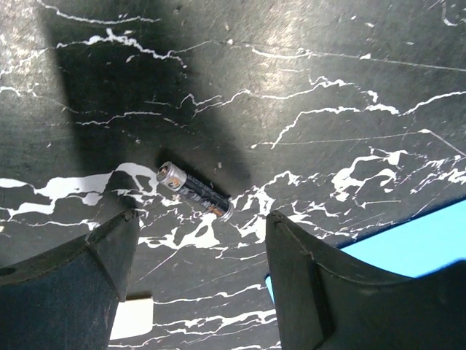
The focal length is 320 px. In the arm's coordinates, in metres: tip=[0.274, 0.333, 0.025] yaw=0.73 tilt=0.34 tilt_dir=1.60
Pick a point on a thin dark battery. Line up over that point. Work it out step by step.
Thin dark battery: at (182, 182)
Going straight down, the gripper lands at: (196, 207)
Error right in the picture ≈ -0.007 m
Error up in the picture ≈ 0.018 m
Picture right, in the arm's axes = (cos(yaw), sin(yaw)) = (cos(0.73), sin(0.73)) = (0.745, 0.667)
Picture up, in the arm's axes = (-sin(yaw), cos(yaw)) = (-0.667, 0.745)
Move = error right * picture right + error up * picture up = -0.007 * (0.745, 0.667) + 0.018 * (-0.667, 0.745) = (-0.017, 0.009) m
Goal = tip + move = (0.274, 0.333) + (-0.017, 0.009) = (0.257, 0.342) m
Distance to move = sqrt((-0.017)^2 + 0.009^2) = 0.019 m
Lined up before the move (within 0.02 m)? 0.019 < 0.02, so yes
